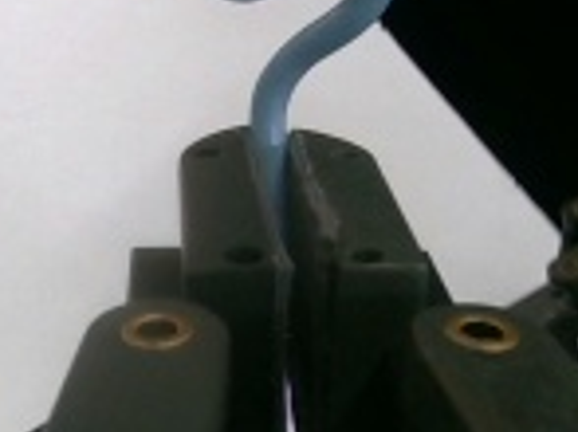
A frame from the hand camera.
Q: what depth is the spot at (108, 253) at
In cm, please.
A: Its depth is about 33.5 centimetres.
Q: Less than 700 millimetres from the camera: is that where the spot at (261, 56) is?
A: yes
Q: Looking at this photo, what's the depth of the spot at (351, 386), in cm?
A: Somewhere near 9.0 centimetres.
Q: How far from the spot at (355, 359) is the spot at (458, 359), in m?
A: Somewhere around 0.015 metres.
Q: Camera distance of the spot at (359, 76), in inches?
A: 19.2 inches.
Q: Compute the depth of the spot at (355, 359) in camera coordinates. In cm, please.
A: Looks like 8.9 centimetres.
